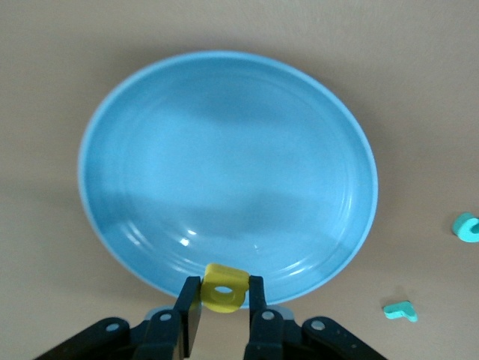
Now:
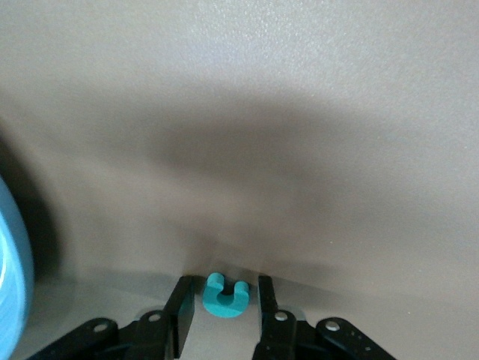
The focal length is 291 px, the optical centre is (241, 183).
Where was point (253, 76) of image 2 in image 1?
out of view
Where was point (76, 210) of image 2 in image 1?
[380, 173]
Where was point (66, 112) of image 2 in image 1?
[397, 105]
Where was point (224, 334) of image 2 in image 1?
[456, 253]
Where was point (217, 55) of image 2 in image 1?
out of view
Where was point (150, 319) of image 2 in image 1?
on the gripper
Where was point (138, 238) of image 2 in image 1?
[418, 189]
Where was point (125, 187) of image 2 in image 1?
[422, 155]
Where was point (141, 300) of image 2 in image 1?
[403, 233]
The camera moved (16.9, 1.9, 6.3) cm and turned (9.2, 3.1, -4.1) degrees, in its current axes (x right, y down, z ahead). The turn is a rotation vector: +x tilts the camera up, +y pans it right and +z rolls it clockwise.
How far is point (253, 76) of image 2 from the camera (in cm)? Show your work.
In image 1: out of view, so can't triangulate
Depth ≈ 12.1 cm
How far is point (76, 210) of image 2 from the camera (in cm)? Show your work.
In image 1: (380, 173)
Lens distortion: small
Without the rotation = (380, 173) rotated by (-9.2, -3.1, 4.1) degrees = (361, 229)
Shift in x = 361 - 76 = 285 px
Pixels from centre = 361 - 241 = 120 px
Depth = (focal length · move right - pixels from centre · move ahead) / shift = (291 · 16.9 - 120 · 6.3) / 285 = (4917.9 - 756) / 285 = 4161.9 / 285 = 14.6 cm
